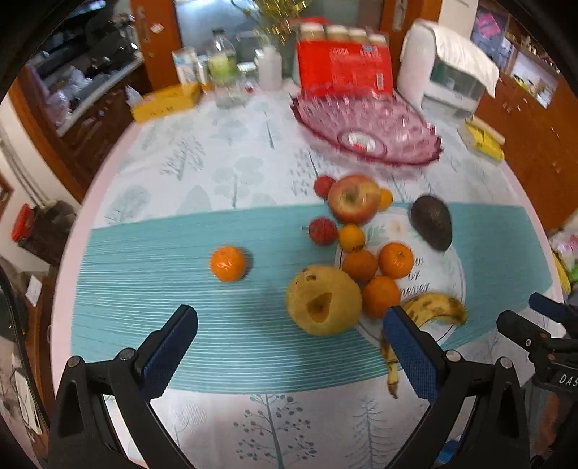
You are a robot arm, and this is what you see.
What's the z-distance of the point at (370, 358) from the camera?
8.1in
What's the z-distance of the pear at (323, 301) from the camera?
7.3in
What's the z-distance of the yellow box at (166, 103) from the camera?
16.5in
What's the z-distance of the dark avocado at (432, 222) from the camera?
9.6in
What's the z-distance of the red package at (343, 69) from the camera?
15.4in
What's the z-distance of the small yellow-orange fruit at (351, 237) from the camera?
9.6in
